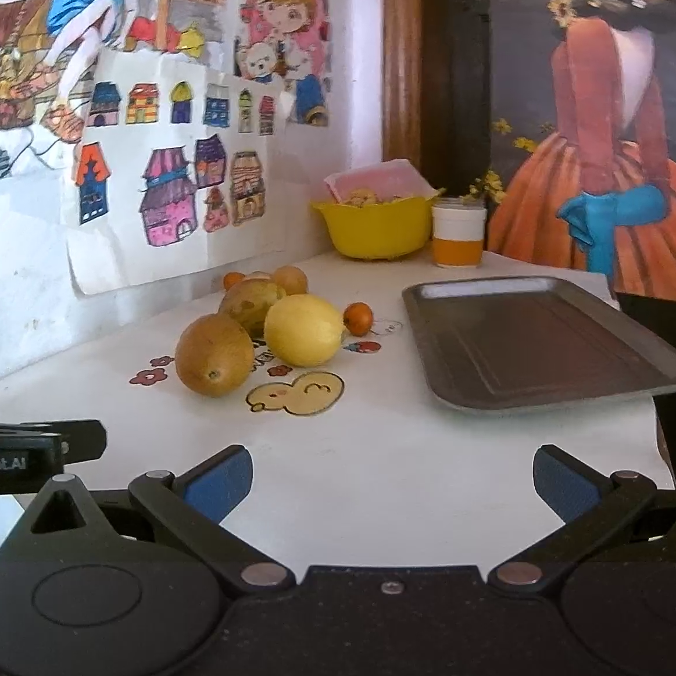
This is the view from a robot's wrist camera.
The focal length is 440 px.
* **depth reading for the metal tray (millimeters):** 374
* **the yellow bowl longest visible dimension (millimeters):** 166
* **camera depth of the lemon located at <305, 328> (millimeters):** 312
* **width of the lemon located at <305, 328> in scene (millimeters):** 59
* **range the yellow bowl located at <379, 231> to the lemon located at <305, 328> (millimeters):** 380
